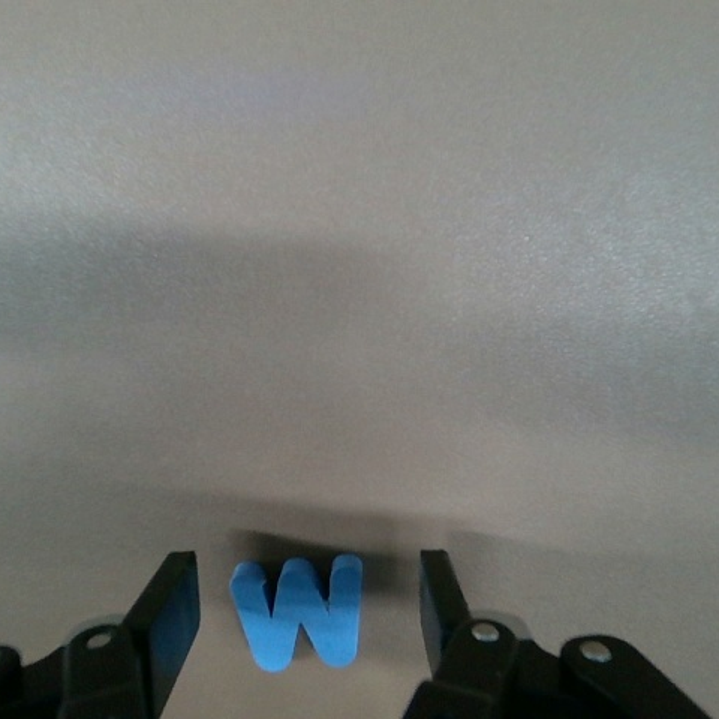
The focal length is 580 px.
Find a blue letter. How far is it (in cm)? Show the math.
Pixel: (328, 617)
Endpoints: (240, 618), (358, 609)
Span in pixels = sqrt((358 - 240)**2 + (618 - 609)**2) = 118 px
Real span ~ 3.4 cm
Depth = focal length * real span / span in pixels = 580 * 3.4 / 118 = 16.7 cm
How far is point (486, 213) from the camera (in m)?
0.155
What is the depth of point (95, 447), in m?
0.171
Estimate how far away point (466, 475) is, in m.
0.165
